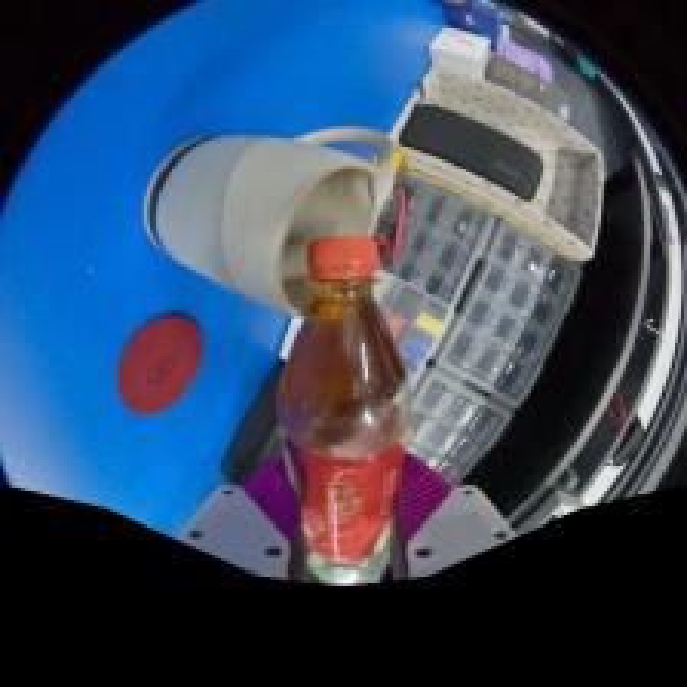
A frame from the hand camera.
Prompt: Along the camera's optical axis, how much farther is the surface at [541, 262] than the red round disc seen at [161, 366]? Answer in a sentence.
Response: It's 0.170 m deeper.

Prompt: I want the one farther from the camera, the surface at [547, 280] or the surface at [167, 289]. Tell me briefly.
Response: Looks like the surface at [547, 280].

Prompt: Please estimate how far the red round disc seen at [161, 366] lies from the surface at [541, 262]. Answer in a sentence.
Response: That's roughly 0.522 m.

